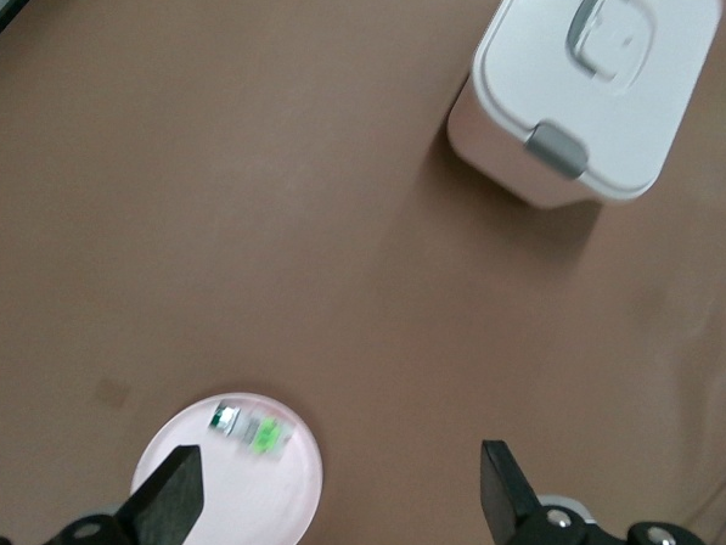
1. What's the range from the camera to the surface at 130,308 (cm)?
50 cm.
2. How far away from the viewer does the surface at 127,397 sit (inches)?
19 in.
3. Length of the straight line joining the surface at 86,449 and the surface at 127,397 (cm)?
6 cm.
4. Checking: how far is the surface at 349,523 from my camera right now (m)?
0.52 m.
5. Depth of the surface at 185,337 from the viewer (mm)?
505 mm.
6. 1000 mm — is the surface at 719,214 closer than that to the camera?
Yes.
